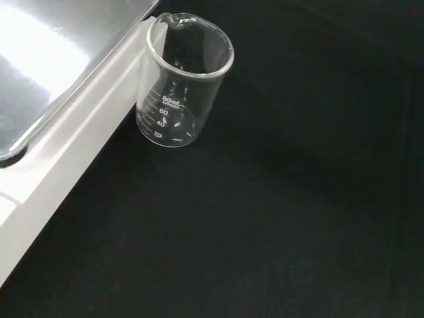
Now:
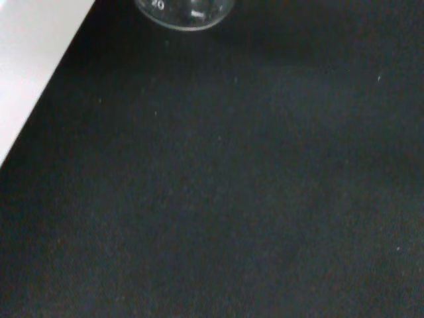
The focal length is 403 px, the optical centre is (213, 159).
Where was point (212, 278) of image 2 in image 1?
[181, 264]
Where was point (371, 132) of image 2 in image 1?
[286, 196]
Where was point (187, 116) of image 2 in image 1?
[177, 172]
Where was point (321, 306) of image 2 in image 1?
[244, 289]
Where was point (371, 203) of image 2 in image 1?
[281, 235]
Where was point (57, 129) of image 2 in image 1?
[101, 170]
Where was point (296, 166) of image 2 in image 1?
[238, 209]
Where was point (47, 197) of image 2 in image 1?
[92, 207]
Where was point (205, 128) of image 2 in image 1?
[186, 180]
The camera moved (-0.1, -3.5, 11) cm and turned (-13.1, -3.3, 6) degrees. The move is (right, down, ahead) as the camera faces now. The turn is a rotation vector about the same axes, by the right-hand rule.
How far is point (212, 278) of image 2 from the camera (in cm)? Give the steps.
Same point in image 1: (181, 264)
Lens distortion: small
Without the rotation = (181, 264) rotated by (13.1, 3.3, -6) degrees = (211, 171)
Shift in y = 171 − 278 = -107 px
Pixels from centre = 171 − 159 = 12 px
Depth = (focal length × move down − pixels from centre × move ahead) ÷ shift = (403 × (-3.5) − 12 × 11) ÷ (-107) = (-1410.5 − 132) ÷ (-107) = -1542.5 ÷ (-107) = 14.4 cm
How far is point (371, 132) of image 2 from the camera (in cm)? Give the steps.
Same point in image 1: (286, 196)
Lens distortion: small
Without the rotation = (286, 196) rotated by (13.1, 3.3, -6) degrees = (310, 94)
Shift in x = 310 − 371 = -61 px
Pixels from centre = 310 − 213 = 97 px
Depth = (focal length × move right − pixels from centre × move ahead) ÷ shift = (403 × (-0.1) − 97 × 11) ÷ (-61) = (-40.3 − 1067) ÷ (-61) = -1107.3 ÷ (-61) = 18.2 cm
